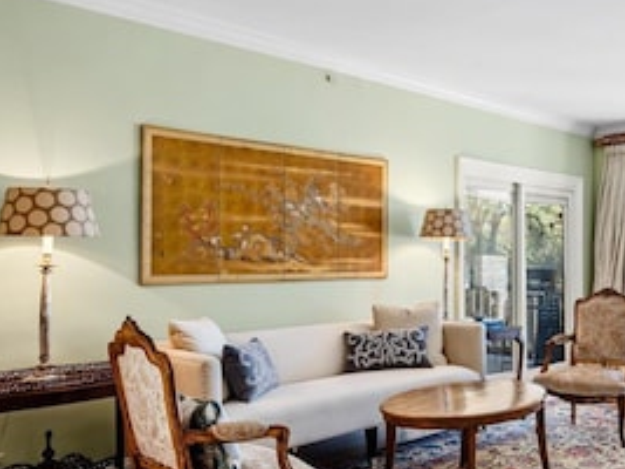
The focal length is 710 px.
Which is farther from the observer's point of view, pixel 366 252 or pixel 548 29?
pixel 366 252

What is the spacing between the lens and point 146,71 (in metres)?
4.41

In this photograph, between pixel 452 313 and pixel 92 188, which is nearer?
pixel 92 188

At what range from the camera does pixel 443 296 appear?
573cm

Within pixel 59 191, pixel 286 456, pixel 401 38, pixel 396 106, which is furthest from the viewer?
pixel 396 106

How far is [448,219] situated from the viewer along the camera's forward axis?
208 inches

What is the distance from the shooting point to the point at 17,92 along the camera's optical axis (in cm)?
400

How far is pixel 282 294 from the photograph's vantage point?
4844 mm

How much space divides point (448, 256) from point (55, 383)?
311 centimetres

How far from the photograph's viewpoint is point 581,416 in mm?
4970

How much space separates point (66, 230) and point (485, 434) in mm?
2810

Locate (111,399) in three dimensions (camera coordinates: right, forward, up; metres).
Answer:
(-1.00, 4.06, -0.87)

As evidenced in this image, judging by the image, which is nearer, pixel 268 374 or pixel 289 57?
pixel 268 374

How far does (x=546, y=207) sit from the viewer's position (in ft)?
22.3

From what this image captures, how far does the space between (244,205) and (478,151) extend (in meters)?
2.38

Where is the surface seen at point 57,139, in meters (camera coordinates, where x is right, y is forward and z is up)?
(-1.25, 4.11, 0.48)

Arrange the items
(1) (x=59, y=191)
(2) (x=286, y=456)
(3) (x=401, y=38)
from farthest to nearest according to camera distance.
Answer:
(3) (x=401, y=38)
(1) (x=59, y=191)
(2) (x=286, y=456)

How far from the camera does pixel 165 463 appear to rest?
267 cm

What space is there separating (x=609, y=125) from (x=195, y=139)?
457 centimetres

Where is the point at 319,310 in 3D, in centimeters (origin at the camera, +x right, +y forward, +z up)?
(8, 501, -53)

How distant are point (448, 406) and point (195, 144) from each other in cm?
221

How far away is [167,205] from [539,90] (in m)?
3.19

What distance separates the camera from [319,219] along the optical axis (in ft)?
16.5
